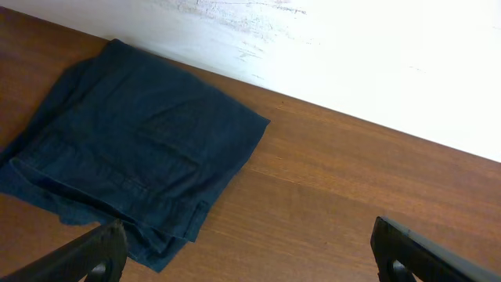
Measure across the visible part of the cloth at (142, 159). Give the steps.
True size ≈ 29.0 cm
Edge pixels: (42, 102), (214, 201)
Size in the image = √((214 - 42)² + (201 - 102)²) = 198 px
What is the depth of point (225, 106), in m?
0.377
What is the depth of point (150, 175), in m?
0.334
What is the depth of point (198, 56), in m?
0.413
